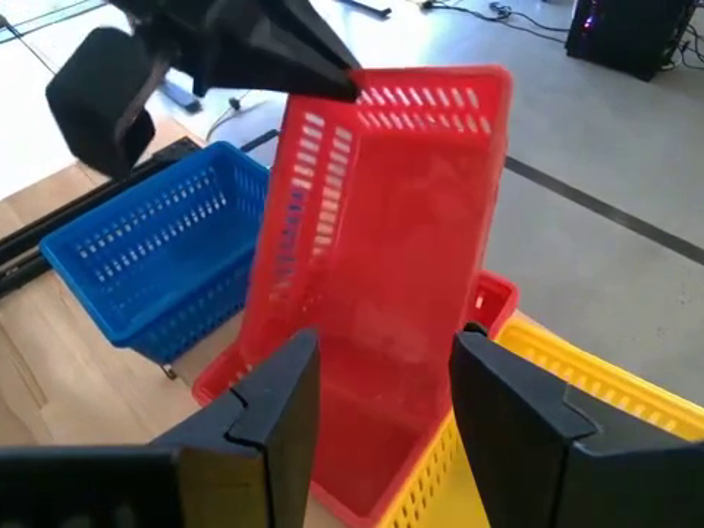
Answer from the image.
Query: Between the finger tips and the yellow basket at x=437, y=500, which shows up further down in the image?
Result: The yellow basket at x=437, y=500 is further down in the image.
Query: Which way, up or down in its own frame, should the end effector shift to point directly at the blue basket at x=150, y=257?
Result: In the gripper frame, the vertical direction toward the blue basket at x=150, y=257 is down.
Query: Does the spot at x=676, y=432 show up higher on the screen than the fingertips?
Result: No.
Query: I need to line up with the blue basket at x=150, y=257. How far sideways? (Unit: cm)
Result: Measured left/right from the fingertips, the blue basket at x=150, y=257 sits 16.7 cm to the left.
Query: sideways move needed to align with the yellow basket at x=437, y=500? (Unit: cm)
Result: Laterally, the yellow basket at x=437, y=500 lies away from the gripper tips by 6.6 cm to the right.
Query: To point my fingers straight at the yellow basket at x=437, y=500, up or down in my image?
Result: Seen from the hand camera, aiming at the yellow basket at x=437, y=500 calls for a shift down.
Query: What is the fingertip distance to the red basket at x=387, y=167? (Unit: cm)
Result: The gap between the jaw tips and the red basket at x=387, y=167 is about 22.9 cm.
